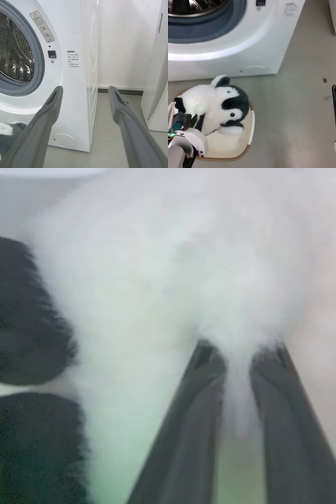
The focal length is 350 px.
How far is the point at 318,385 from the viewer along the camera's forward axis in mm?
95

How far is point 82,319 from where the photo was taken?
0.10 metres

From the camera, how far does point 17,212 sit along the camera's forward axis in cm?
29.9

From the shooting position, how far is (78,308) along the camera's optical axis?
0.10m

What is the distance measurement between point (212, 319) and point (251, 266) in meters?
0.02

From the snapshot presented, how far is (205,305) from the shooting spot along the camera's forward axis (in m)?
0.09

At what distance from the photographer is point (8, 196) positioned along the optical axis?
282mm

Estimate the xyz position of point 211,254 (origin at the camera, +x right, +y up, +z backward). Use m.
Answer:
(0.011, 0.021, -0.090)

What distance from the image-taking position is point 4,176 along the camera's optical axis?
0.27 m

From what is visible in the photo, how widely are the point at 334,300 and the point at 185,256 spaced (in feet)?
0.15

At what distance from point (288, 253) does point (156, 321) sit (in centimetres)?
4.1

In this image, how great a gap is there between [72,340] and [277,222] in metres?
0.07

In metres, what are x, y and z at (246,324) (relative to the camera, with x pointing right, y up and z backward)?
(0.020, 0.003, -0.087)

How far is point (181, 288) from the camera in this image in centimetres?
9.3

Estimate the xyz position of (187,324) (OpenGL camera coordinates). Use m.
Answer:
(0.005, 0.003, -0.094)

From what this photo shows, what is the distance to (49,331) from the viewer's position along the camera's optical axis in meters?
0.10

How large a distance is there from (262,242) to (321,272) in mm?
23
